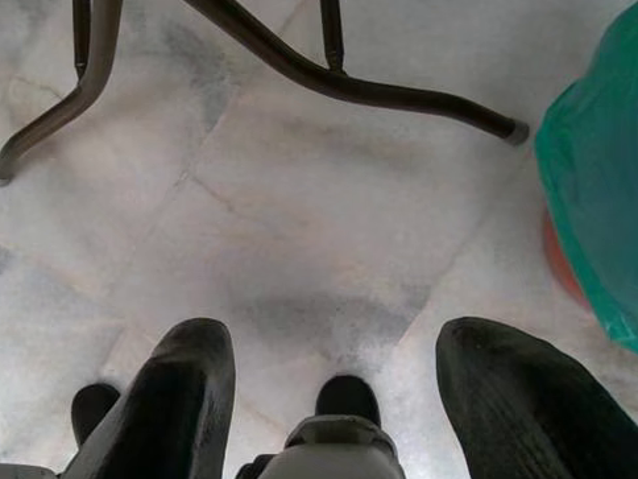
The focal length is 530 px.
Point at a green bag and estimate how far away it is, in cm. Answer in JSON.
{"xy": [618, 186], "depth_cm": 34.2}
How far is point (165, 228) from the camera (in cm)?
64.4
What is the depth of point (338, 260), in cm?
61.2
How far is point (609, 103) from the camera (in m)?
0.346
